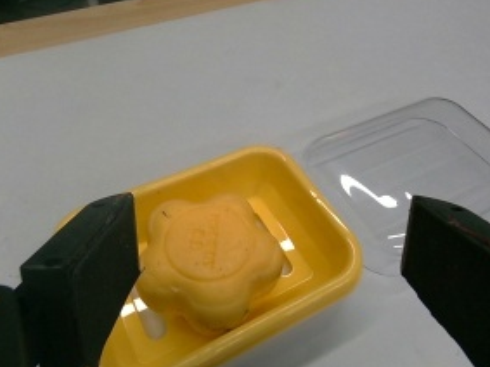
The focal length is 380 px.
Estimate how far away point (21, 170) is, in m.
0.23
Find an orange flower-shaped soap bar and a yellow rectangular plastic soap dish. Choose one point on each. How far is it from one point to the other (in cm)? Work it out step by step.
Orange flower-shaped soap bar: pixel (212, 251), depth ≈ 15.7 cm
Yellow rectangular plastic soap dish: pixel (317, 222), depth ≈ 18.9 cm
Offset across the image ≈ 5.2 cm
Depth offset = 18.9 - 15.7 = 3.2 cm
Straight-line distance = √(offset across the image² + depth offset²) = √(5.2² + 3.2²) = 6.1 cm
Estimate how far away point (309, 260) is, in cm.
19.4
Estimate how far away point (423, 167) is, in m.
0.25
